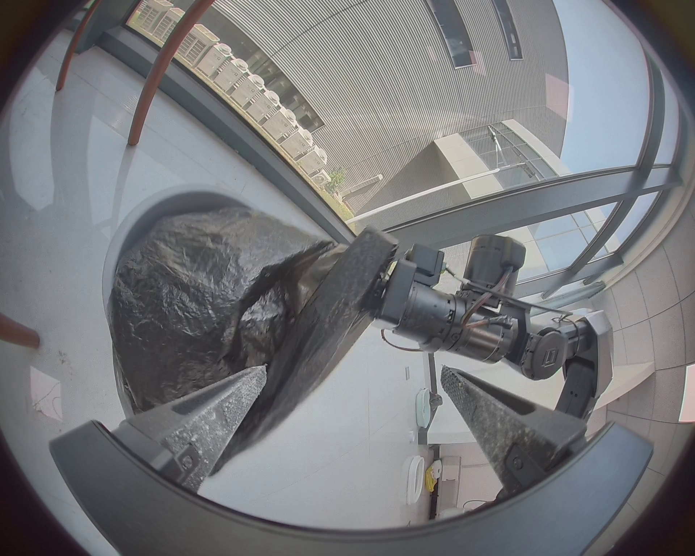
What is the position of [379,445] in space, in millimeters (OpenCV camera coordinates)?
(173, 914, 807)

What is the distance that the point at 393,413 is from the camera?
3.482 feet

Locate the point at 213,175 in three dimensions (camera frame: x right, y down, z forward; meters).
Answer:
(-0.355, -0.271, 0.389)

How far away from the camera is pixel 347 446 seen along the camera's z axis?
592 mm

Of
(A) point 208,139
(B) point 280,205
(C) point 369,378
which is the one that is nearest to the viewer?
(A) point 208,139

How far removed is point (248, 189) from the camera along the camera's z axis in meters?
0.490

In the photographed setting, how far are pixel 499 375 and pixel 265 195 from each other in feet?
10.282

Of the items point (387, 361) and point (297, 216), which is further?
point (387, 361)

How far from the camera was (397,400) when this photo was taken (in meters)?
1.174

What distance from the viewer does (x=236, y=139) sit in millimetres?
421

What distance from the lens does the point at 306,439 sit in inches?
17.70

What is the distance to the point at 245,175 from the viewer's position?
0.487 meters

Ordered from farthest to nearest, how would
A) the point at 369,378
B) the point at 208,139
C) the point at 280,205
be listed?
the point at 369,378 > the point at 280,205 > the point at 208,139

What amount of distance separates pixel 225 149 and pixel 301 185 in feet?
0.959

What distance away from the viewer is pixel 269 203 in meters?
0.559

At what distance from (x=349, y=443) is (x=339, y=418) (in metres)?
0.139

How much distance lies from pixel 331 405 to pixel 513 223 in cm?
106.4

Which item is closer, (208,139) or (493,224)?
(208,139)

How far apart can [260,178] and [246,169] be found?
2.21 inches

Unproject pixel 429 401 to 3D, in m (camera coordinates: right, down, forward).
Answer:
(0.944, 1.428, 1.835)

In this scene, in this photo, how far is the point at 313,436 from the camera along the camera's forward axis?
476 millimetres

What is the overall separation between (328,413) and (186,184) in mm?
796
